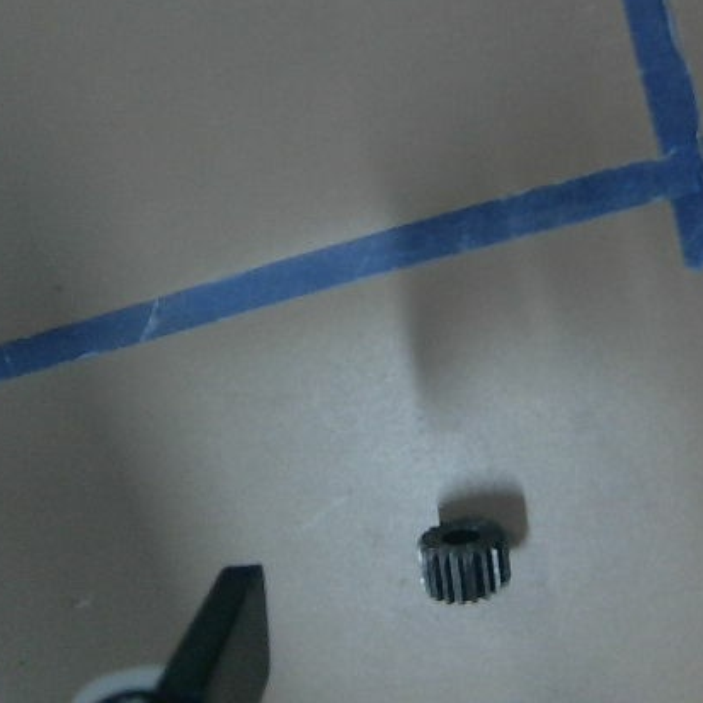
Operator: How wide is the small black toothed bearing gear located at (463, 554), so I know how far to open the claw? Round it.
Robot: About 2 cm across.
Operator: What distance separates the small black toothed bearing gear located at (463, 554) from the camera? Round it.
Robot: Estimated at 19 cm.
